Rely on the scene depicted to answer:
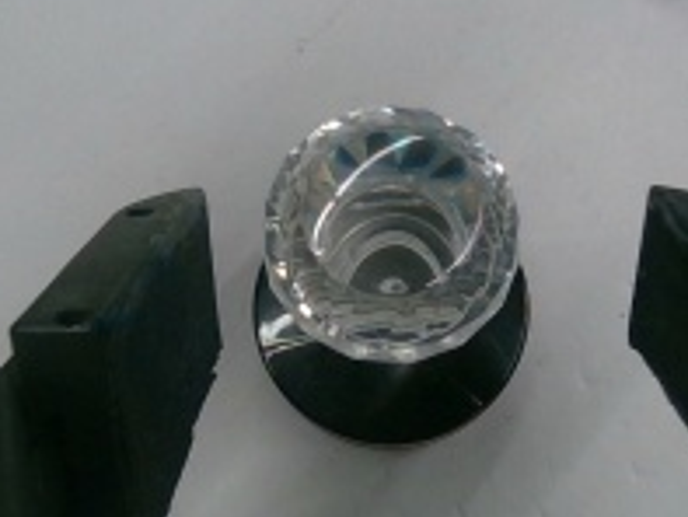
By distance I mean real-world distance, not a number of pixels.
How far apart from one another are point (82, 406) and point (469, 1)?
0.481ft

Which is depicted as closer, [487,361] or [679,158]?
[487,361]

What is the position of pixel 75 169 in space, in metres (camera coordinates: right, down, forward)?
(-0.062, -0.020, 0.180)

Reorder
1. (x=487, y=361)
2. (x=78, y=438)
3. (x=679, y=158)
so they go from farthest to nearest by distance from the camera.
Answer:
(x=679, y=158), (x=487, y=361), (x=78, y=438)

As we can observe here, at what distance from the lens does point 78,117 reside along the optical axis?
184mm

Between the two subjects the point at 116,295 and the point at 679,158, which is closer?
the point at 116,295

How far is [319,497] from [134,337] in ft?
0.285

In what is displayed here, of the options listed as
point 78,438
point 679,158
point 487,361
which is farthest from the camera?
point 679,158

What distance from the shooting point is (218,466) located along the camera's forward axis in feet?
0.520

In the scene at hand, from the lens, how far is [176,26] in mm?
190

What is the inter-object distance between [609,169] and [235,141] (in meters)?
0.087

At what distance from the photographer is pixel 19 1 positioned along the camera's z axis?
194 millimetres

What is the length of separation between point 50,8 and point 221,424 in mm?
111

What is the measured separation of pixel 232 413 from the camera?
0.162 metres

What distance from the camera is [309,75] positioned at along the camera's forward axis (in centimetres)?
18.4

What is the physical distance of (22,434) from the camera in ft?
0.239

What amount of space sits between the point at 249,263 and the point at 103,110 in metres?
0.053

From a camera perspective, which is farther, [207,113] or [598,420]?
[207,113]

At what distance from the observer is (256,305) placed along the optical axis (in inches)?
6.23

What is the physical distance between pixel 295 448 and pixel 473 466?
38 millimetres

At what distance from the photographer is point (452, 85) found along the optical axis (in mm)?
181

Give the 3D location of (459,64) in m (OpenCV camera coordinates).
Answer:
(0.028, -0.046, 0.182)

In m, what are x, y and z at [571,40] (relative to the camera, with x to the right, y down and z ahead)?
(0.055, -0.053, 0.182)
